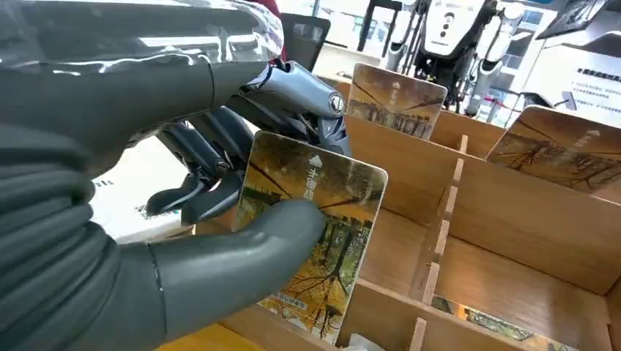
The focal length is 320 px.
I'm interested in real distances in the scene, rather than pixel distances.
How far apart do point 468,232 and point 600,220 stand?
65 mm

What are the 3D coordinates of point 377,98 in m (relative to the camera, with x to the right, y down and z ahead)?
(0.038, -0.049, 0.195)

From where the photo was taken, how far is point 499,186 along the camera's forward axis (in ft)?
0.586

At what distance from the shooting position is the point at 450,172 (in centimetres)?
18.8

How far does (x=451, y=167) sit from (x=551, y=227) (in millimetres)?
64

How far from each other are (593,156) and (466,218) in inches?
2.81

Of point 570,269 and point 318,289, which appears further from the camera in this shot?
point 570,269

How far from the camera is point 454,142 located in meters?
0.209

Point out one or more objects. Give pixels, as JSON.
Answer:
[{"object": "card", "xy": [343, 245]}]

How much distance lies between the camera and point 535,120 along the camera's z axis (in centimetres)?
14.1

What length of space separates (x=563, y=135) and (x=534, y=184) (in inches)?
1.49

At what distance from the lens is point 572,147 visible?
144 mm

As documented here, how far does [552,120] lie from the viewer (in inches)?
5.41

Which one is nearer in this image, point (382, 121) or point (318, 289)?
point (318, 289)

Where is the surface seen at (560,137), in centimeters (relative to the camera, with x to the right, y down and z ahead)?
(11.2, -1.8, 14.3)

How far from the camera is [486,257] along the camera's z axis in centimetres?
19.5

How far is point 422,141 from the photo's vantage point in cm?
18.9
